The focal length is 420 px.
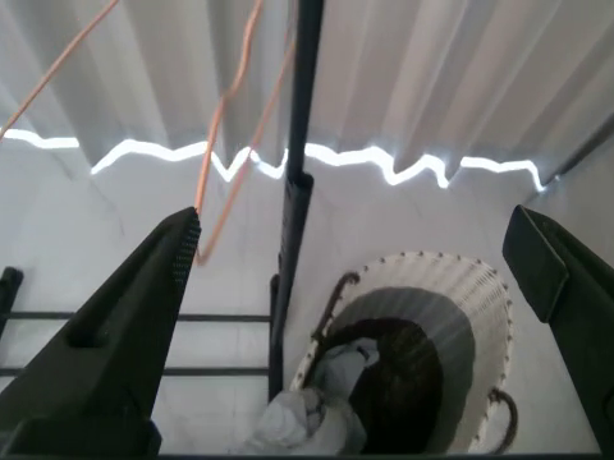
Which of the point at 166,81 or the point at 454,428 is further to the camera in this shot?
the point at 166,81

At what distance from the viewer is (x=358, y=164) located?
1.43 metres

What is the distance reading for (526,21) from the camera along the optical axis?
38.64 inches

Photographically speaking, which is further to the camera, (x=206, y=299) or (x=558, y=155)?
(x=558, y=155)

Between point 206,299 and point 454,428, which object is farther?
point 206,299

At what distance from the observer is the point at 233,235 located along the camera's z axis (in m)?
1.26

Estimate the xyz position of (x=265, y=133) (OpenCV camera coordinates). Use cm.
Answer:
(-12.6, -29.6, 126.9)

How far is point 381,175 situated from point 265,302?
23.57 inches

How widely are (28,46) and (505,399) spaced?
1305 millimetres

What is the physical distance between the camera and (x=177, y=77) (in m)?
1.15

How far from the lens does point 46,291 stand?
1.13 metres

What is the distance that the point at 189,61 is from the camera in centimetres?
110.4

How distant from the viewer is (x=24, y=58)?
1.09m

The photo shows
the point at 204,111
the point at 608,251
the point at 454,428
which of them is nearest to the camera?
the point at 454,428

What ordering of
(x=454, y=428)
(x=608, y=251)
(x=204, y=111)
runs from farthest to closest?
(x=204, y=111)
(x=608, y=251)
(x=454, y=428)

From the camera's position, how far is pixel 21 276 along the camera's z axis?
1.14 m

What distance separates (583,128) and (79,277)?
5.148ft

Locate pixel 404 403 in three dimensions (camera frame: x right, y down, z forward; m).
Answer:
(0.248, 0.439, 1.033)

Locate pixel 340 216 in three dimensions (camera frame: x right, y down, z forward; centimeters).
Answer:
(10.9, -4.3, 132.7)

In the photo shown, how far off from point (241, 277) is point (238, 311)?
10.0 centimetres

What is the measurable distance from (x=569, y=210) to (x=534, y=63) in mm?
433

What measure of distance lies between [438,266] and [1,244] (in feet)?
3.87

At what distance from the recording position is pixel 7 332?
1066mm
